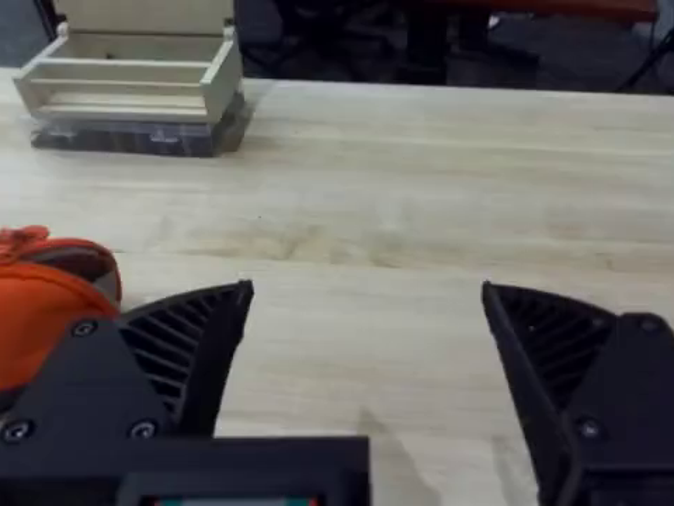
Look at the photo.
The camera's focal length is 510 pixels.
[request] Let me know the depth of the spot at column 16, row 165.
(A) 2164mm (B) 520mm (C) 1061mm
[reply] B
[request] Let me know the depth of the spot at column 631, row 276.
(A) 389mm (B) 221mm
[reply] A
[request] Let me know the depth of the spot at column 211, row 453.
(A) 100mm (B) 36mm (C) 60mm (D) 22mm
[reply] A
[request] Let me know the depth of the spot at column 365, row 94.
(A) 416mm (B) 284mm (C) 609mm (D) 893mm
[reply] C
